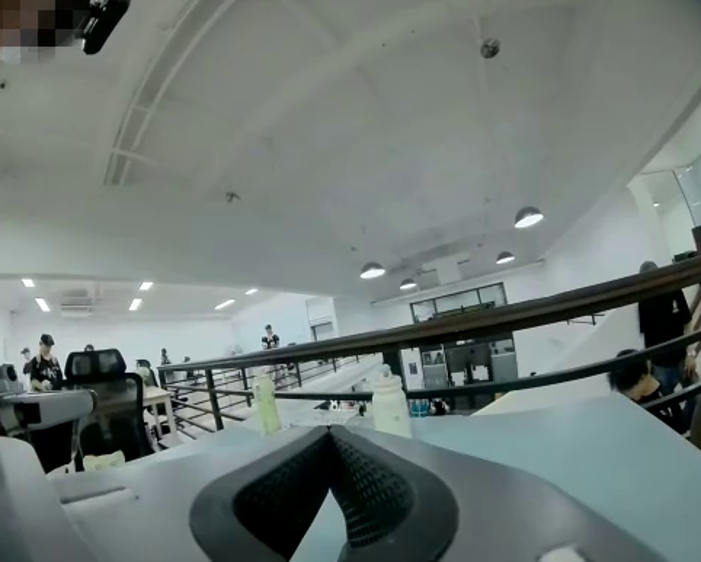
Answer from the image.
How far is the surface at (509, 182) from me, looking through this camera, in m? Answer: Its depth is about 4.10 m.
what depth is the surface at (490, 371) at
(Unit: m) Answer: The camera is 6.79 m from the surface at (490, 371).
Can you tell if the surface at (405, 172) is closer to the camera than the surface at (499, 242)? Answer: yes
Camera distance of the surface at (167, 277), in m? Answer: Approximately 2.58 m.
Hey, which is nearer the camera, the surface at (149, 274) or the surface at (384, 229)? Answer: Looks like the surface at (149, 274).
